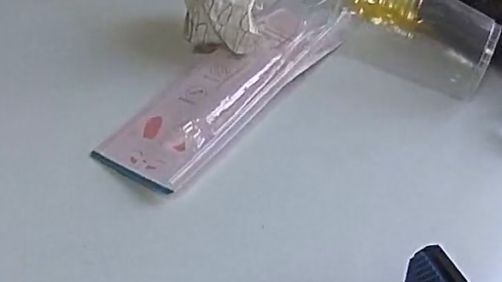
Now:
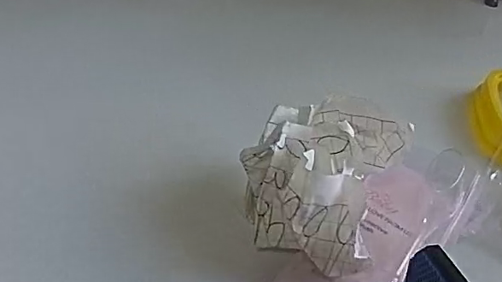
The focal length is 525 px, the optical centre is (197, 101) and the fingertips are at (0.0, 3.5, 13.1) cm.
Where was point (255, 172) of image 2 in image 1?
out of view
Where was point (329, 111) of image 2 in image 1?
out of view
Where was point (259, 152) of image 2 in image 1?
out of view
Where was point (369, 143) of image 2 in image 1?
out of view
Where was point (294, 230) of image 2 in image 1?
[213, 25]
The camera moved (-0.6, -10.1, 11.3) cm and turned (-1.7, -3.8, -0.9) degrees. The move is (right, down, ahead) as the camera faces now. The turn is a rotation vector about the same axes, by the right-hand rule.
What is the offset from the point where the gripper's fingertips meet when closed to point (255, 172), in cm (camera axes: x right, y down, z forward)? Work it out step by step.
Match in image 1: out of view, so can't triangulate
Estimated depth ≈ 19.8 cm
Right of the camera = (x - centre x) · depth / focal length = (255 - 197) · 19.8 / 525 = 2.2 cm
Down from the camera = (y - centre y) · depth / focal length = (172 - 101) · 19.8 / 525 = 2.7 cm
From the fingertips = (right, down, depth) - fingertips = (2.2, 2.7, 19.8) - (0.0, 3.5, 13.1) = (2.2, -0.8, 6.7) cm
Would closing now pinch that exact spot? no
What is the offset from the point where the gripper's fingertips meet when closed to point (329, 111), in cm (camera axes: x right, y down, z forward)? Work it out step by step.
Match in image 1: out of view, so can't triangulate
Estimated depth ≈ 20.7 cm
Right of the camera = (x - centre x) · depth / focal length = (329 - 197) · 20.7 / 525 = 5.2 cm
Down from the camera = (y - centre y) · depth / focal length = (111 - 101) · 20.7 / 525 = 0.4 cm
From the fingertips = (right, down, depth) - fingertips = (5.2, 0.4, 20.7) - (0.0, 3.5, 13.1) = (5.2, -3.1, 7.6) cm
Would closing now pinch that exact spot? no
